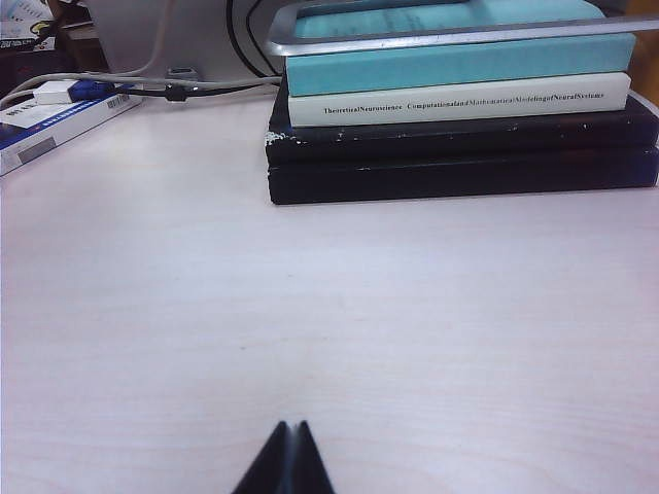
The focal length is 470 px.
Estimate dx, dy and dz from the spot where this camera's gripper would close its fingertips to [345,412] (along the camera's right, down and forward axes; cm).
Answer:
(1.4, 4.3, 13.0)

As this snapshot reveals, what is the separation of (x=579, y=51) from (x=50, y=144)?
1.589 ft

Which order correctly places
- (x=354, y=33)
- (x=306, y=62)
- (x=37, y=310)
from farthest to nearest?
(x=354, y=33), (x=306, y=62), (x=37, y=310)

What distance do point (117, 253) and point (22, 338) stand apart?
82 millimetres

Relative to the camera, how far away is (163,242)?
0.343m

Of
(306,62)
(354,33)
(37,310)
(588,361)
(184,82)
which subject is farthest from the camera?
(184,82)

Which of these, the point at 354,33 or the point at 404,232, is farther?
the point at 354,33

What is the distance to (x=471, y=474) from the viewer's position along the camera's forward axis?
0.654ft

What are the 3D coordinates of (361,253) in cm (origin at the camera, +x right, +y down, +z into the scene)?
(1.8, 0.6, 31.9)

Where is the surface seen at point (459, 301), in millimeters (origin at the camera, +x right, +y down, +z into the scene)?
(74, 33, 279)

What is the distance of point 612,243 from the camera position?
12.27 inches

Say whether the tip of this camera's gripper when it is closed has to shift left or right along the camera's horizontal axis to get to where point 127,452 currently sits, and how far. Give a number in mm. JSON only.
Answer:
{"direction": "left", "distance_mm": 87}

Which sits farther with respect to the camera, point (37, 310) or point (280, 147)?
point (280, 147)

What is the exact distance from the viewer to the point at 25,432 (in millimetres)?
227

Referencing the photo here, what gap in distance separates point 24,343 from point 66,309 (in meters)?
0.030

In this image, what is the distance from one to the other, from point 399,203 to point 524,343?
0.150 meters

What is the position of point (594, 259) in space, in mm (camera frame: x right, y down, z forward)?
(166, 9, 301)

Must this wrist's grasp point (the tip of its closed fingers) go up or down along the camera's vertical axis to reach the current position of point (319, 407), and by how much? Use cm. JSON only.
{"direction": "down", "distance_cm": 4.2}

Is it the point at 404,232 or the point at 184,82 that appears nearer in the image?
the point at 404,232

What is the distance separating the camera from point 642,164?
35.0 centimetres

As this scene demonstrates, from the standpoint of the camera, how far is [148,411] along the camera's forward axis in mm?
233

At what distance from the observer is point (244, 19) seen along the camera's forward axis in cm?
54.0

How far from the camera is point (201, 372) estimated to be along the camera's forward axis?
0.250 m

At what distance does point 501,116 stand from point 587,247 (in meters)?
0.117

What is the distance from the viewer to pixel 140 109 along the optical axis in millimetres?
549

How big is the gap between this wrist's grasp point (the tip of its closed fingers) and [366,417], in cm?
13.7

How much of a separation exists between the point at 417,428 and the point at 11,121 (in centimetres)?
50.2
